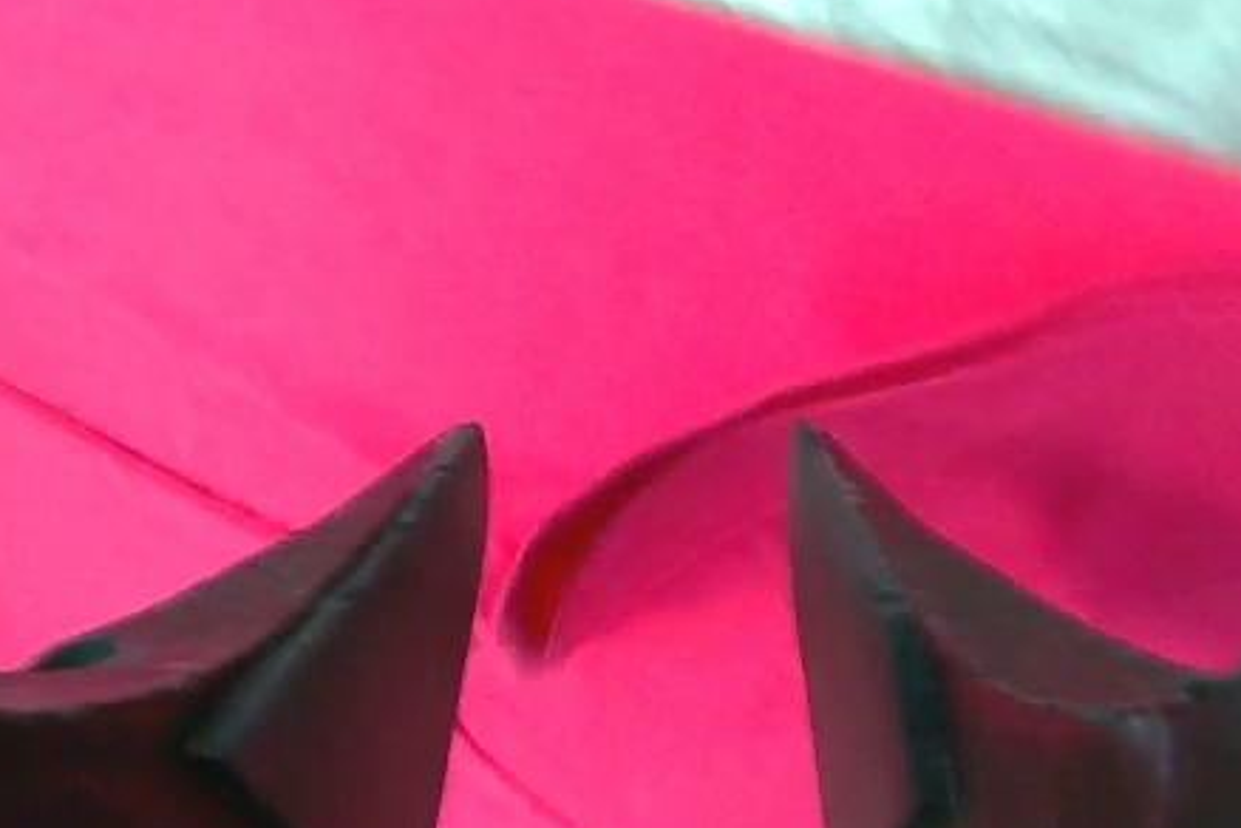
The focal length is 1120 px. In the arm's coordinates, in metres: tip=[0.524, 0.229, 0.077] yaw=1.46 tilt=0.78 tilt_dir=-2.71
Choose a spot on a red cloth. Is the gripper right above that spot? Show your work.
Red cloth: at (182, 188)
Going straight down, the gripper lands at: (781, 359)
Offset right in the image ≈ -0.149 m
Offset up in the image ≈ 0.022 m
Image right, in the arm's axes = (cos(yaw), sin(yaw)) = (cos(1.46), sin(1.46)) = (0.111, 0.994)
Image up, in the arm's axes = (-sin(yaw), cos(yaw)) = (-0.994, 0.111)
Move = offset right × image right + offset up × image up = -0.149 × (0.111, 0.994) + 0.022 × (-0.994, 0.111) = (-0.038, -0.146) m
New position = tip + move = (0.524, 0.229) + (-0.038, -0.146) = (0.486, 0.083) m
Length of the move = √((-0.038)² + (-0.146)²) = 0.151 m
Lined up (within 0.02 m)? 0.151 ≥ 0.02, so no
